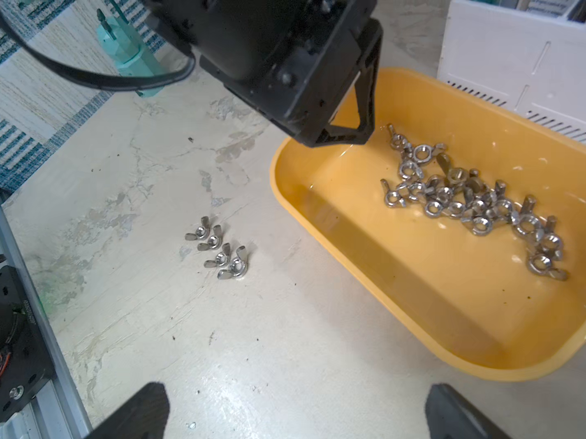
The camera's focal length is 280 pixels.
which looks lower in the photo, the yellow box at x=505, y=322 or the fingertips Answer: the fingertips
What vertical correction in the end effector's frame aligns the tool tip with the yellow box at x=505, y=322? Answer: 6.1 centimetres down
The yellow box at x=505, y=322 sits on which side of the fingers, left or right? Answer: right
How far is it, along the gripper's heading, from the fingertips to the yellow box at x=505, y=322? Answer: 10.7 centimetres
